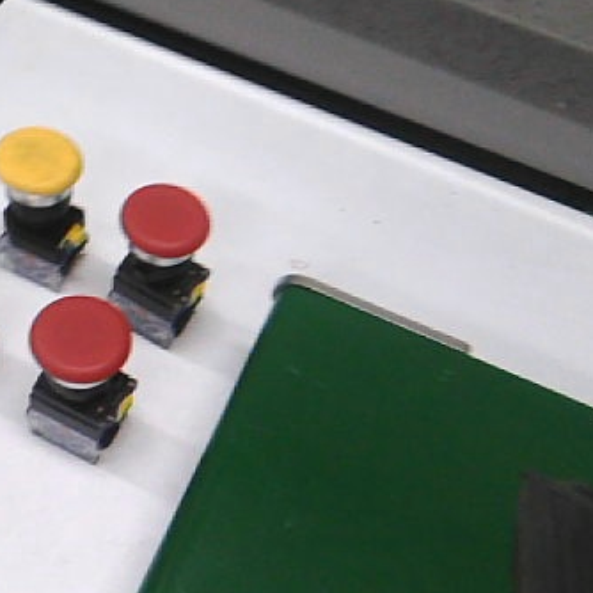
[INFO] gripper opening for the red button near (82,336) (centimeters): 3.7
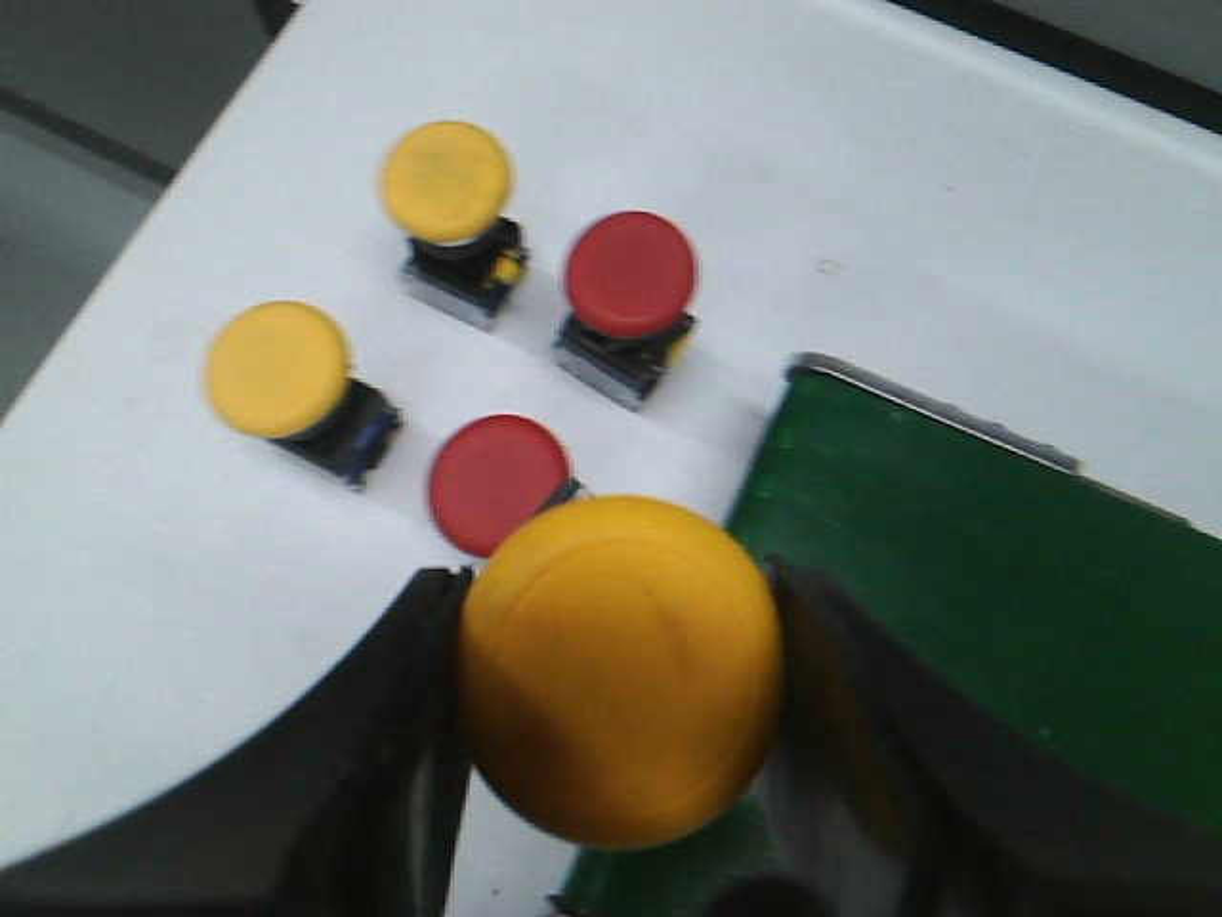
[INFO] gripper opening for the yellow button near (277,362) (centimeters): 3.6
